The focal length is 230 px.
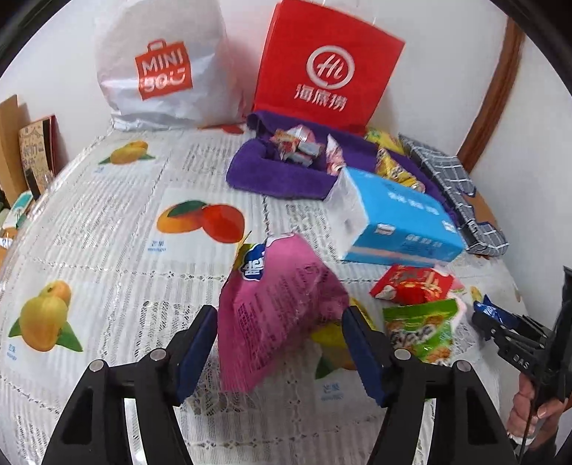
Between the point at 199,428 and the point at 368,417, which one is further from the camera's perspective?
the point at 368,417

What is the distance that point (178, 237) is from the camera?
0.18 metres

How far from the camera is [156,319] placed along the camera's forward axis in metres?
0.13

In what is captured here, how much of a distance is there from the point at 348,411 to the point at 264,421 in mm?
56

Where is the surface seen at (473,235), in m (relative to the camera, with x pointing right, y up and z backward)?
(0.331, 0.004, -0.299)

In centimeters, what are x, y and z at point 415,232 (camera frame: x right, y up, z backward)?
(11.8, 0.2, -18.5)

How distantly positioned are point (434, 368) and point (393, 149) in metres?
0.49

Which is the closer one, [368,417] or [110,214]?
[368,417]

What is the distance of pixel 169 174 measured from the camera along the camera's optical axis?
23.5 centimetres

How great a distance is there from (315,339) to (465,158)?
807 millimetres

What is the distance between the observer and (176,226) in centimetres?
18.5

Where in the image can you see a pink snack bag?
[276,311]

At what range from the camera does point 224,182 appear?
24.7 centimetres

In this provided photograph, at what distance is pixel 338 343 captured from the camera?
14.6 centimetres

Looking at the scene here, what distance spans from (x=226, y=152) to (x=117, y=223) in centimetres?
18.1

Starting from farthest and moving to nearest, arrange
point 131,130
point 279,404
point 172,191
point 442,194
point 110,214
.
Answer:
point 442,194
point 131,130
point 172,191
point 110,214
point 279,404

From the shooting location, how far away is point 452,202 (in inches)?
13.63

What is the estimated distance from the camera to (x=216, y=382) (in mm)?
107
